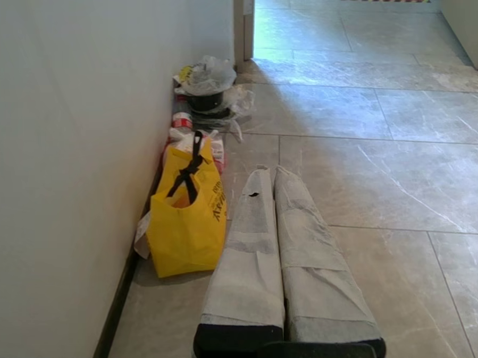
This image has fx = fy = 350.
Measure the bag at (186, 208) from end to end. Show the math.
True size ≈ 28.7 cm
Edge pixels: (186, 153), (186, 272)
Size in pixels = 272 − 153 = 119 px
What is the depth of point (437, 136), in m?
1.273
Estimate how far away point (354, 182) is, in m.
1.103
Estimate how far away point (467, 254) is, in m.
0.916
